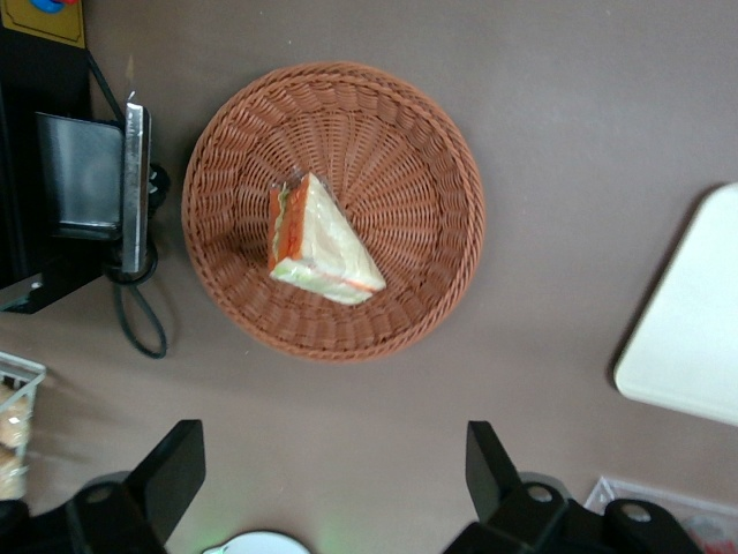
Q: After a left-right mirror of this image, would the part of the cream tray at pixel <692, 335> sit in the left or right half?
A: Left
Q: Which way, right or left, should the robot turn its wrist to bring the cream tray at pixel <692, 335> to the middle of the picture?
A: Right
